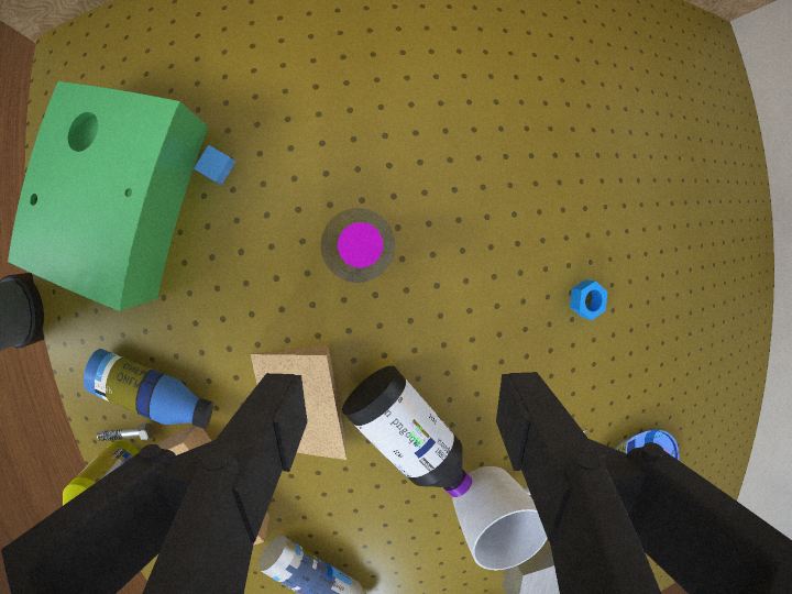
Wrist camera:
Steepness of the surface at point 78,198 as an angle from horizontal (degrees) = 0
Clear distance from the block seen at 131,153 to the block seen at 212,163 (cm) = 1
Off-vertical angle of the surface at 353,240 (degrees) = 90
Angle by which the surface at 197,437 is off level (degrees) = 90
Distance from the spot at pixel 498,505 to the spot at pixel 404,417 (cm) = 14
